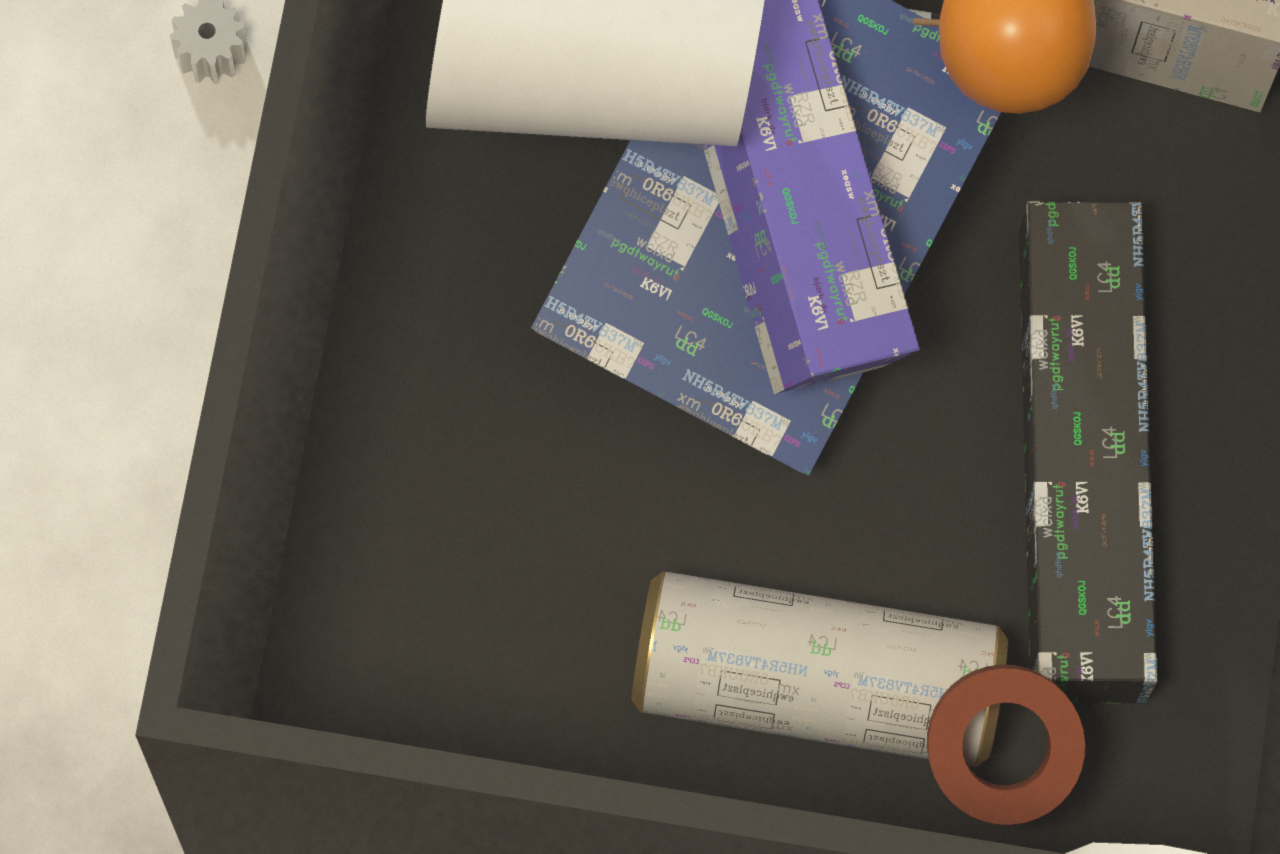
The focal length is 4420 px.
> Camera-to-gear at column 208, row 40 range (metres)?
1.72 meters.
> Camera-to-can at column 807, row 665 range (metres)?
1.61 meters.
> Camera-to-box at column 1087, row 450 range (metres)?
1.66 meters.
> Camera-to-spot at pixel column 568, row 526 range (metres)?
1.68 meters.
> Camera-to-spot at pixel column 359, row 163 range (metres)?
1.72 meters.
